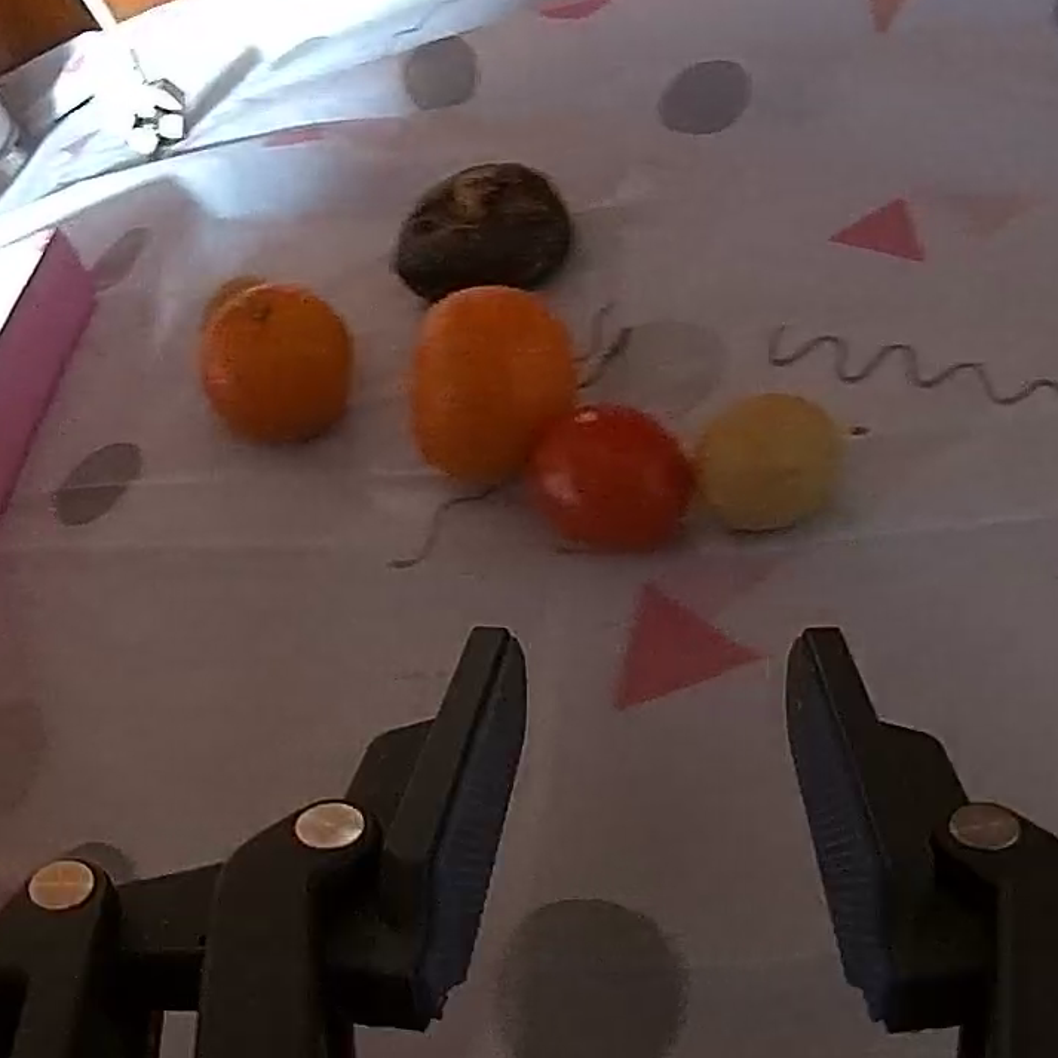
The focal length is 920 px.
If this photo were rotated a quarter turn anticlockwise, which part would the small yellow round fruit at pixel (767, 453) end up in, top or bottom?
Answer: top
Would a robot be mistaken if it reported that the dark fruit at pixel (496, 220) appears right of the small yellow round fruit at pixel (767, 453) in the camera image?
Answer: yes
